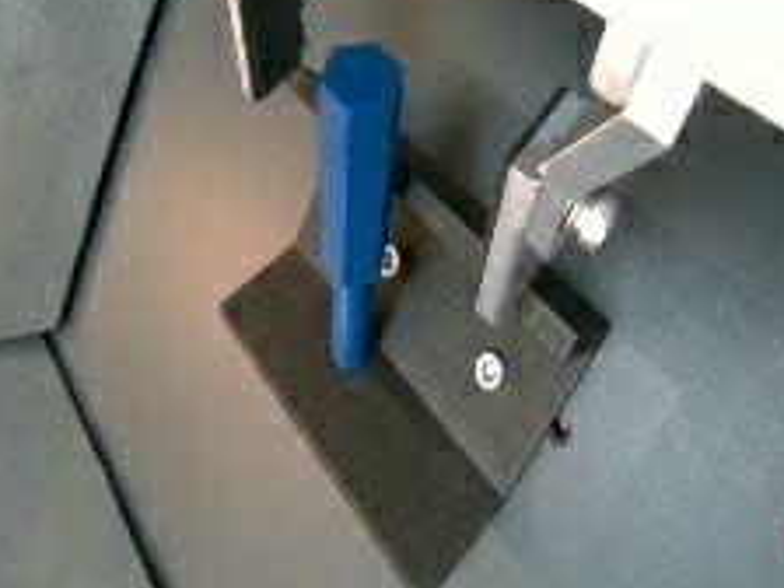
[request] Would the rod @ (355, 204) make it through a 2 inches-wide passage? (yes/no)
[reply] yes
[request] distance camera the rod @ (355, 204)
Report lengths in inches.
[reply] ~6.1 inches
